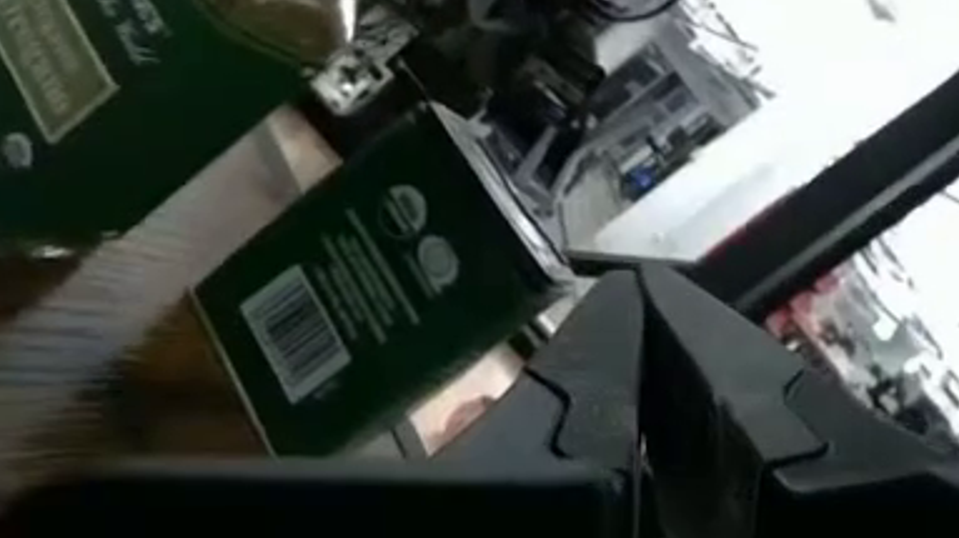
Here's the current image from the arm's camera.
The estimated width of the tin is 5.8 cm.
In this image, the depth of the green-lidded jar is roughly 14.7 cm.
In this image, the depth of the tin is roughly 19.5 cm.
